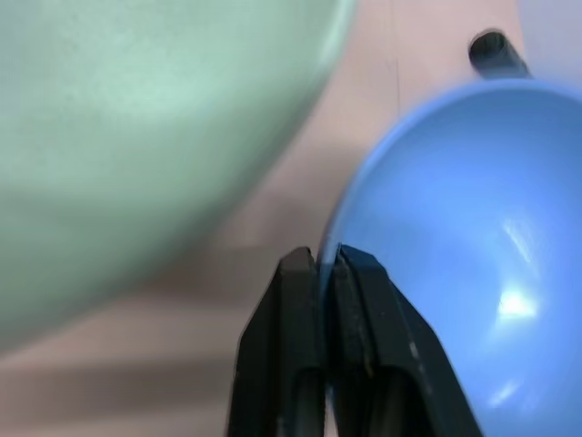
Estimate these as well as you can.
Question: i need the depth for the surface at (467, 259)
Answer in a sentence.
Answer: Measured from the camera, the surface at (467, 259) is 13.0 centimeters away.

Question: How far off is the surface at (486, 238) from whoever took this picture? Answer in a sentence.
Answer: The picture puts the surface at (486, 238) at a depth of 13.0 centimeters.

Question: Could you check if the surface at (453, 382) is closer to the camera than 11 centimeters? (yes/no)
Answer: Yes

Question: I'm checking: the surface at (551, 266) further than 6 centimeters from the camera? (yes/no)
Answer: Yes

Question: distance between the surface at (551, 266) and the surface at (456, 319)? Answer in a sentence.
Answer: In the real scene, the surface at (551, 266) and the surface at (456, 319) are separated by 4.1 centimeters, point to point.

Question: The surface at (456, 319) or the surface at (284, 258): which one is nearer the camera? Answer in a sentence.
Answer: Weighing the surface at (456, 319) against the surface at (284, 258) for camera distance, the nearer is the surface at (284, 258).

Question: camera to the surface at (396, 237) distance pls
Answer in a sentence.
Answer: Along the camera's viewing axis, the surface at (396, 237) is 11.8 centimeters out.

